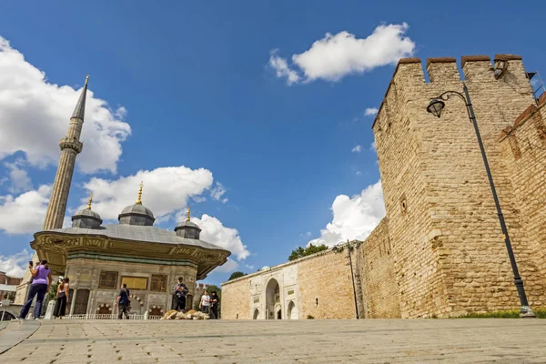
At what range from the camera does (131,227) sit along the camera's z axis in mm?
22156

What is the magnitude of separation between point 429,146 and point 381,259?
7980 mm

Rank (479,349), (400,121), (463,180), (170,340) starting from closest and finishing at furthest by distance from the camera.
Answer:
1. (479,349)
2. (170,340)
3. (463,180)
4. (400,121)

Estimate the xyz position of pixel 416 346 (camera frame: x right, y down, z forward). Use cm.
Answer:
(117, 135, 300)

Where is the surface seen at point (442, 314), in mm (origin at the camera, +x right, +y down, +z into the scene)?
(4059, 3166, 8742)

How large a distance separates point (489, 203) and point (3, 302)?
49.6m

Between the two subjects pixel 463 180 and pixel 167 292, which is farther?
pixel 167 292

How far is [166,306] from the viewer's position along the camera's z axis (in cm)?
1917

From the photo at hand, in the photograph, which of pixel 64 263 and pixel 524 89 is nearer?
pixel 524 89

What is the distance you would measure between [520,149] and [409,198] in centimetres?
311

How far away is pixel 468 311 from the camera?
27.7 ft

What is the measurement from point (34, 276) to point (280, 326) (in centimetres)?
627

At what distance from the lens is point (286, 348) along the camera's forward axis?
296 cm

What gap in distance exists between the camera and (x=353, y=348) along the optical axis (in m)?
2.88

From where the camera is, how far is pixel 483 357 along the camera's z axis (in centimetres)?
240

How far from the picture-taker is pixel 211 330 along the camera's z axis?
4.93 metres

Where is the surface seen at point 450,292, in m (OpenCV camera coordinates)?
(4.19, 2.60, 8.61)

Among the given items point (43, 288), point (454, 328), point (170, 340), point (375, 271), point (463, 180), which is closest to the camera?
point (170, 340)

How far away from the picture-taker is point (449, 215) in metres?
9.42

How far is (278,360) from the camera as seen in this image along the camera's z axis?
7.59 ft

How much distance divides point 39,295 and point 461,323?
8.82 m

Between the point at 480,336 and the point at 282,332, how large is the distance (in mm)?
2158

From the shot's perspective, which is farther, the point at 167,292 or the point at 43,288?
the point at 167,292
